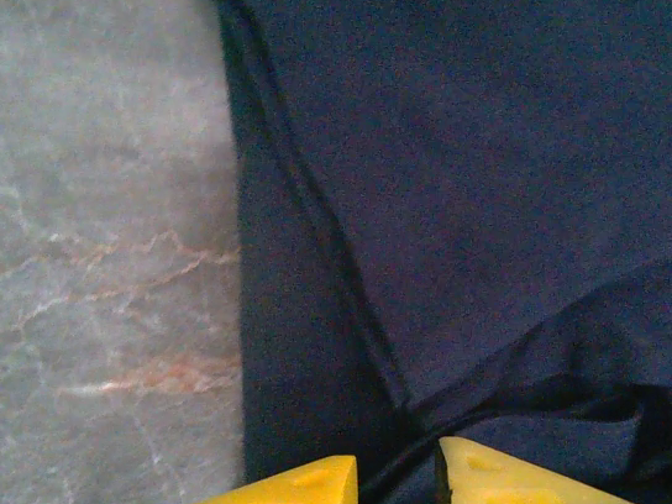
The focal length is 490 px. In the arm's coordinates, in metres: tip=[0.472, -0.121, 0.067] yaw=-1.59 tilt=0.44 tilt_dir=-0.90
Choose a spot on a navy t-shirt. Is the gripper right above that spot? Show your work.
Navy t-shirt: at (519, 172)
Spot straight below the gripper: (355, 402)
Offset right in the picture ≈ 0.038 m
Offset up in the picture ≈ 0.055 m
Picture right, in the arm's axes = (cos(yaw), sin(yaw)) = (cos(-1.59), sin(-1.59)) = (-0.019, -1.000)
Picture up, in the arm's axes = (-sin(yaw), cos(yaw)) = (1.000, -0.019)
Move = offset right × picture right + offset up × picture up = 0.038 × (-0.019, -1.000) + 0.055 × (1.000, -0.019) = (0.054, -0.039) m
Target = tip + move = (0.472, -0.121) + (0.054, -0.039) = (0.526, -0.160) m
Length of the move = √(0.054² + (-0.039)²) = 0.067 m
Lined up (within 0.02 m)? 0.067 ≥ 0.02, so no
